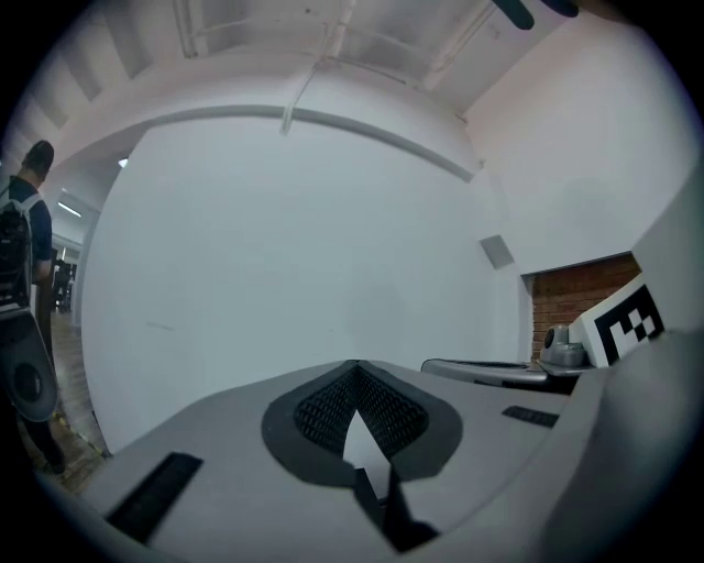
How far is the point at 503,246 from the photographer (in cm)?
78.6

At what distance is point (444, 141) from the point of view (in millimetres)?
840

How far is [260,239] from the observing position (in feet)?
1.708

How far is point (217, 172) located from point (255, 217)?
0.976 feet

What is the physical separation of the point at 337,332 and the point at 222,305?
0.394 metres

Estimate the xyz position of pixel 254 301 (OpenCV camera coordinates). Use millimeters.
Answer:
(-320, 73, 490)

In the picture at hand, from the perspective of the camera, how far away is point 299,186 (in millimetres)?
585

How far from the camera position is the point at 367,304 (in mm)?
602

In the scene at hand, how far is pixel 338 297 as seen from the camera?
0.574 meters

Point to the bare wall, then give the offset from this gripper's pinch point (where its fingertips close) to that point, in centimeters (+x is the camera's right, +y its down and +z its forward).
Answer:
(350, 291), offset (-1.9, -0.9, 48.0)

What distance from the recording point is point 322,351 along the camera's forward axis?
53.0cm

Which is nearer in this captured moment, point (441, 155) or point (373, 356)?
point (373, 356)

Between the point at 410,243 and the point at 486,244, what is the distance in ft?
1.916

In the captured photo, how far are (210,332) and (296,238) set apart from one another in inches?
17.10

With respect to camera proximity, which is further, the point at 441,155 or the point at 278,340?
the point at 441,155

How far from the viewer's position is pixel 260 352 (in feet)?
1.544

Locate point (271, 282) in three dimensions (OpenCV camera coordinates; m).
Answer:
(-0.271, 0.009, 0.515)
